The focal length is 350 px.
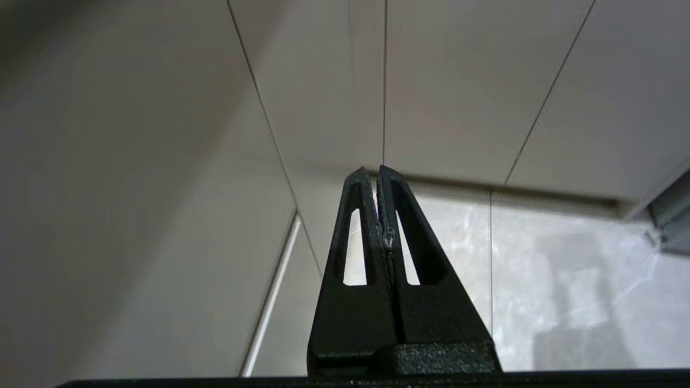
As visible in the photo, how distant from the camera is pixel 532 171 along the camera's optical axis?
0.85m

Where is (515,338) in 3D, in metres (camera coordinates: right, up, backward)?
(0.401, -0.324, -0.810)

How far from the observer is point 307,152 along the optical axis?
0.51 m

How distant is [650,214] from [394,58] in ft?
2.71

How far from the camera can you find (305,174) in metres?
0.51

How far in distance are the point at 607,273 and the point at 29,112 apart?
1.09 m

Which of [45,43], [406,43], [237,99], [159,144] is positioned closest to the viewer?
[45,43]

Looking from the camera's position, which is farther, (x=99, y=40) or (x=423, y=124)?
(x=423, y=124)

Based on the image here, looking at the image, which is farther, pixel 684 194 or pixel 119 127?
pixel 684 194

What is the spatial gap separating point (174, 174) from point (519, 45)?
23.96 inches

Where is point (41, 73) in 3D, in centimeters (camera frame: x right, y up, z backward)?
(-12.9, 5.4, -14.8)

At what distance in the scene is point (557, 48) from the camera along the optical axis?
0.59 metres

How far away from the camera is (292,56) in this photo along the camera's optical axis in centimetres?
40.0

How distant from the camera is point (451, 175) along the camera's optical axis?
935 mm

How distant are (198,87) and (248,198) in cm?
13.0

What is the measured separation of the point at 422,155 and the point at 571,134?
0.32 meters

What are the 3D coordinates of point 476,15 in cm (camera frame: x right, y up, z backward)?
(22.0, 30.6, -57.8)

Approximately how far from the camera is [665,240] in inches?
33.76

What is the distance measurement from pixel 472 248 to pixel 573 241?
0.864ft

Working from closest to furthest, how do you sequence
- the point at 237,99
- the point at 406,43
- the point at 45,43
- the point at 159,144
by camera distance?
the point at 45,43 < the point at 159,144 < the point at 237,99 < the point at 406,43

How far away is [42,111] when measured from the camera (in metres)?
0.15

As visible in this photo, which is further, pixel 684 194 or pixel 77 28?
pixel 684 194

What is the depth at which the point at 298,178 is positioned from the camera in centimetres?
48.8
